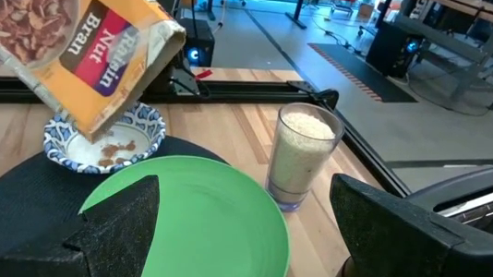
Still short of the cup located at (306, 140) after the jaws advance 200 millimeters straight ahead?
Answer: Yes.
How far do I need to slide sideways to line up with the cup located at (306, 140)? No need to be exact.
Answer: Right: 0.08 meters.
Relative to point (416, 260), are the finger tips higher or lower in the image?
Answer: Higher.
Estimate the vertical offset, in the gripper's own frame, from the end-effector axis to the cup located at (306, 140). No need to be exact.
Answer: Down: 0.07 meters.
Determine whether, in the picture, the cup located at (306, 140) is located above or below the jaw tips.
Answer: Above.
